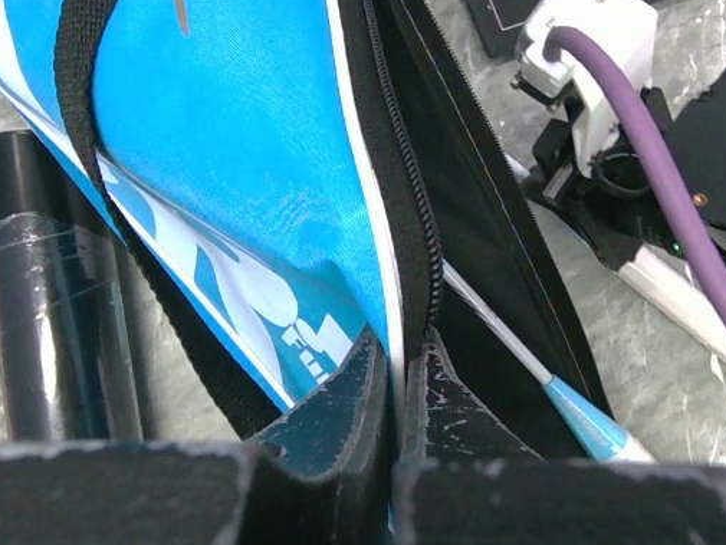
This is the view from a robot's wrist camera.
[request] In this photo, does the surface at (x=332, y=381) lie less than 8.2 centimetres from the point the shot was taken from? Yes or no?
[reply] No.
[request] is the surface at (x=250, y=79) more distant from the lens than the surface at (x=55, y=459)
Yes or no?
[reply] Yes.
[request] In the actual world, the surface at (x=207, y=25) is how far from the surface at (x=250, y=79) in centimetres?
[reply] Approximately 2.1 centimetres.
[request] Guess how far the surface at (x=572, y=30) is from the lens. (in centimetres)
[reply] Approximately 22.6 centimetres.
